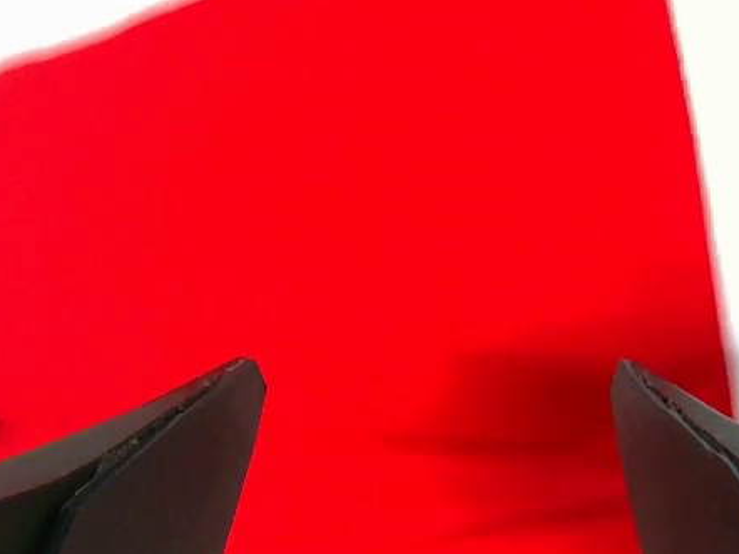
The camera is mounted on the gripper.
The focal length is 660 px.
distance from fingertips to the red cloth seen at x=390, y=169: 0.146 m
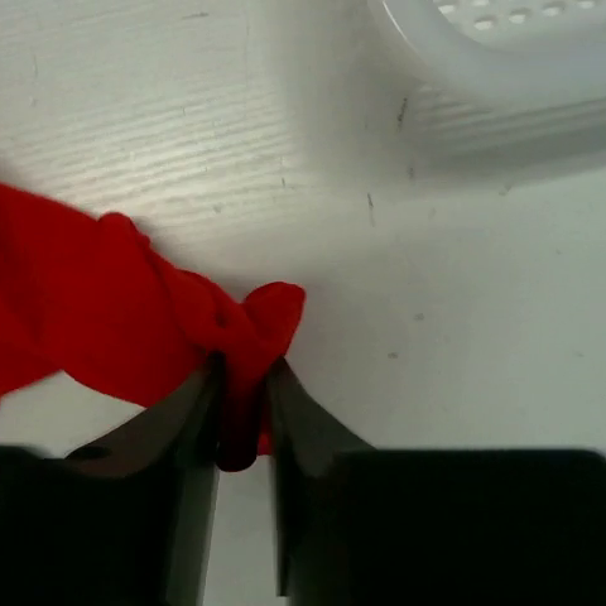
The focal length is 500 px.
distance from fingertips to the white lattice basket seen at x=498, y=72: 0.103 m
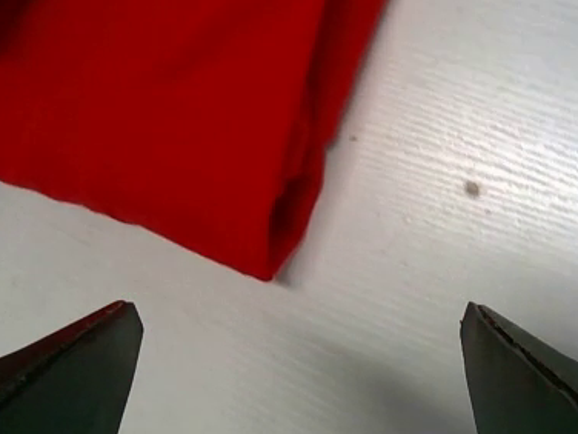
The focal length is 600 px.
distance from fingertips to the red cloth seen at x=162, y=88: 0.151 m
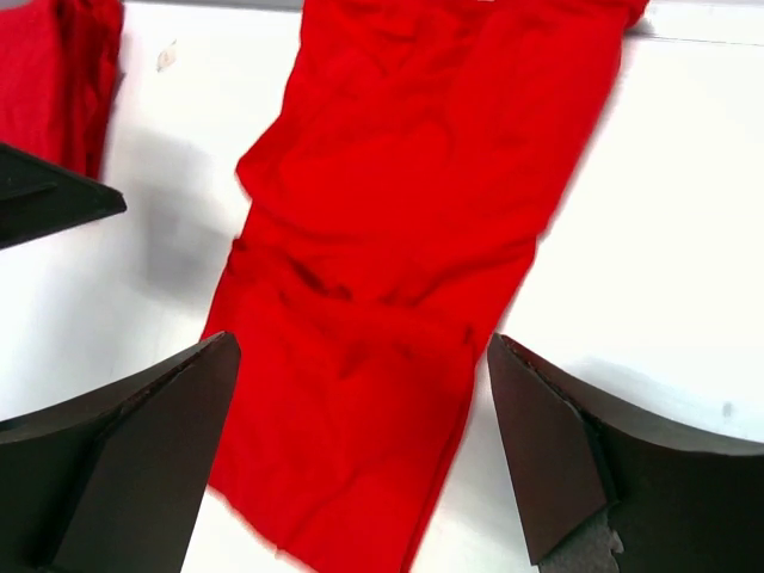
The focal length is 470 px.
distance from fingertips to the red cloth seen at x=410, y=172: 0.185 m
